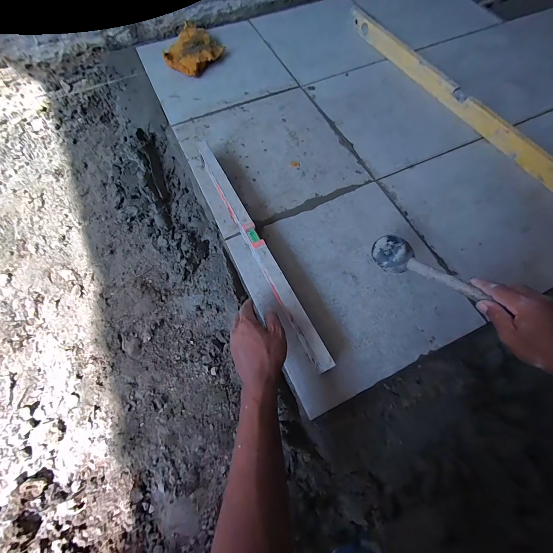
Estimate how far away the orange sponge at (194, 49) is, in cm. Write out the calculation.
Edge pixels: (205, 29), (174, 70)
Physical size: about 15.6 cm
Size in pixels = sqrt((205 - 174)^2 + (70 - 29)^2) = 51 px
Focal length: about 290 px
Distance from the camera = focal length * physical size / size in pixels = 290 * 15.6 / 51 = 88.7 cm
